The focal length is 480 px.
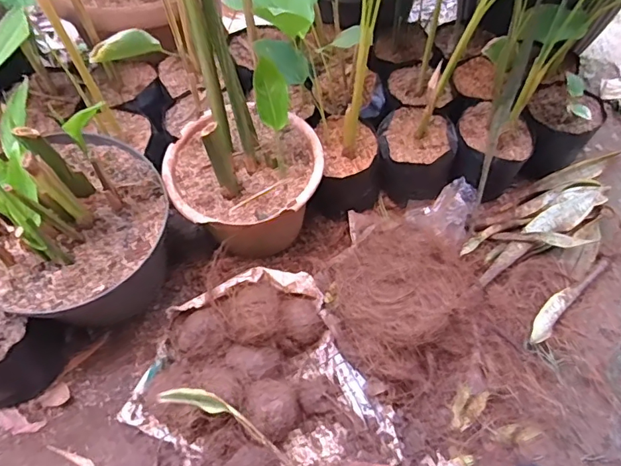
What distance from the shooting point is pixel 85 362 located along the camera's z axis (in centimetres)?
89.3

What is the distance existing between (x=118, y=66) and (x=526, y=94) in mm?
820

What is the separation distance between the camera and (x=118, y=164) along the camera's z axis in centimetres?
85.9

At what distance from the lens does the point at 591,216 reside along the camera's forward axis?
3.270ft

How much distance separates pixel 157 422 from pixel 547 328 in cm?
68.8

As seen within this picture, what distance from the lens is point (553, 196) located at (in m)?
1.006

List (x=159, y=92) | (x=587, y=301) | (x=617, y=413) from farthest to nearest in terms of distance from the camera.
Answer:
(x=159, y=92) → (x=587, y=301) → (x=617, y=413)

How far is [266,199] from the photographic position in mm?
866

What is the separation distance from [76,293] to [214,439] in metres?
0.319

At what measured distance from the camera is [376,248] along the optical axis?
905 mm

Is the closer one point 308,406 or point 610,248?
point 308,406

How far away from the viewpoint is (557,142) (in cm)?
104.1

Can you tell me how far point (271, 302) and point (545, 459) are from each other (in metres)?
0.536

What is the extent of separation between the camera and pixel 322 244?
1013 millimetres

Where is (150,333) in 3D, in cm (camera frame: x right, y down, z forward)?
(-29.9, 19.1, 92.7)

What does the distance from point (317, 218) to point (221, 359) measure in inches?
14.39

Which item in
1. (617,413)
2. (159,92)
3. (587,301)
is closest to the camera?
(617,413)

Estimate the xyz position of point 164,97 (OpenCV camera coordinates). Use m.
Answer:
(-0.303, -0.282, 1.041)

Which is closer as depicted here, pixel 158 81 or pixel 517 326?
pixel 517 326

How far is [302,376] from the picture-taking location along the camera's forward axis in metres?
0.875

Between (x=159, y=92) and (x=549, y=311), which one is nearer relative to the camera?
(x=549, y=311)

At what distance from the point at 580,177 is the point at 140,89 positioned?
0.969 metres

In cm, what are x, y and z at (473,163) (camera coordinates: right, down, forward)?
(33.7, -14.3, 97.8)
